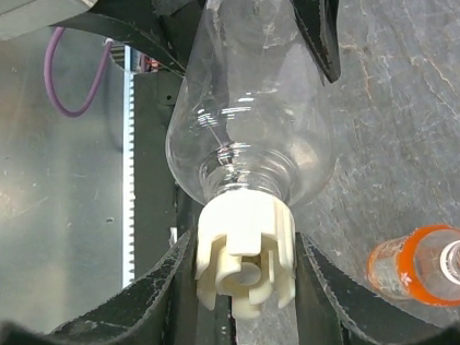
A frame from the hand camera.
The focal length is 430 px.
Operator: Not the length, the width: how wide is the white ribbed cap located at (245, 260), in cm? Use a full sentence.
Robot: The white ribbed cap located at (245, 260) has a width of 2.8 cm.
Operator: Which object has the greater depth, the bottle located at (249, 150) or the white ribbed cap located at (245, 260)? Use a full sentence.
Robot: Measured from the camera, the farther of the bottle located at (249, 150) and the white ribbed cap located at (245, 260) is the bottle.
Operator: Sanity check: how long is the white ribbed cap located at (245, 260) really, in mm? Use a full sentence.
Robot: The object referred to as the white ribbed cap located at (245, 260) is roughly 40 mm long.
